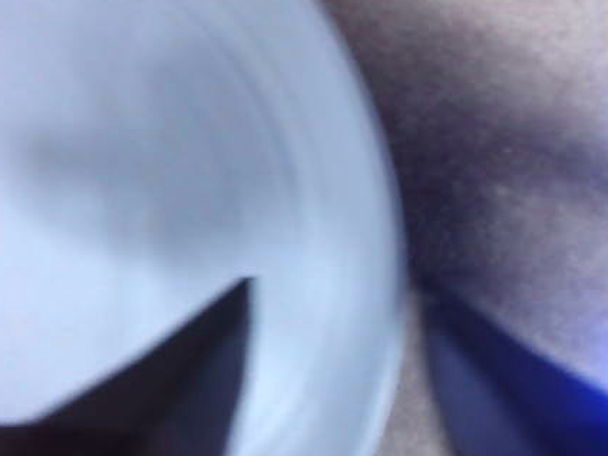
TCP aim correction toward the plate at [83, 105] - left by 2.5 inches, up by 1.1 inches
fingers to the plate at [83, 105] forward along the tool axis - 2.1 inches
